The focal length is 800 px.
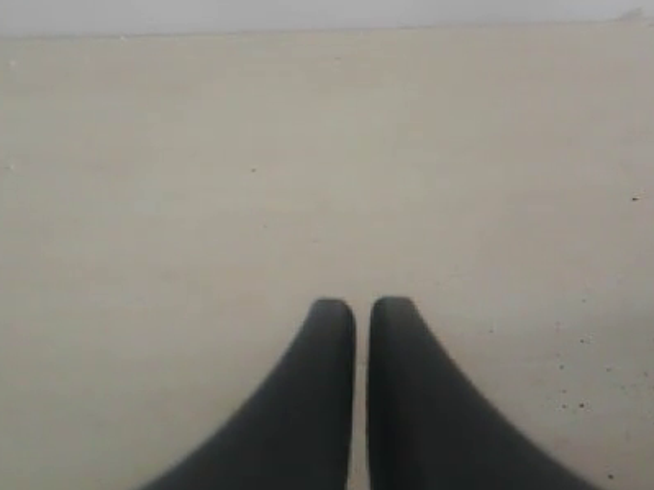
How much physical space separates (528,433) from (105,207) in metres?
0.269

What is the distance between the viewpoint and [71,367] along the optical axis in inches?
14.67

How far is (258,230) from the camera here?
1.486ft

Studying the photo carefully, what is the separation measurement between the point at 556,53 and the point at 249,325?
391 millimetres

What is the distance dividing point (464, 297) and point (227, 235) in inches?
5.34

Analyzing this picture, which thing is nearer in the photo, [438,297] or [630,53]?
[438,297]

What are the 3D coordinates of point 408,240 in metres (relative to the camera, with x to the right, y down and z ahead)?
(0.045, -0.003, 0.443)

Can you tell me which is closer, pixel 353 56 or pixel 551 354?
pixel 551 354

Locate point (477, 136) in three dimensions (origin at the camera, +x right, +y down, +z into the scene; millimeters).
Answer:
(102, -73, 534)

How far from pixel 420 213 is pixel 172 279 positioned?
5.65 inches

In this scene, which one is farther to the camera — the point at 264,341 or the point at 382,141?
the point at 382,141

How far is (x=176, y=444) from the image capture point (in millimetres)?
338

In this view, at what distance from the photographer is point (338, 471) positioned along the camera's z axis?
0.240 feet

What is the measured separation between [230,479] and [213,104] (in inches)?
20.67

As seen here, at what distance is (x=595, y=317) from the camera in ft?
1.283

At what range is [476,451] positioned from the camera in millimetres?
76

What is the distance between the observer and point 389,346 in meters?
0.099

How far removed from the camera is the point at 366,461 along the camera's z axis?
0.379ft

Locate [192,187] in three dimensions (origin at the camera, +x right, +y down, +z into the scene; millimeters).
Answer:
(-81, -35, 488)

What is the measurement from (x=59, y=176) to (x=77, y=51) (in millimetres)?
190

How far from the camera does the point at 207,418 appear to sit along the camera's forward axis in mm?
348
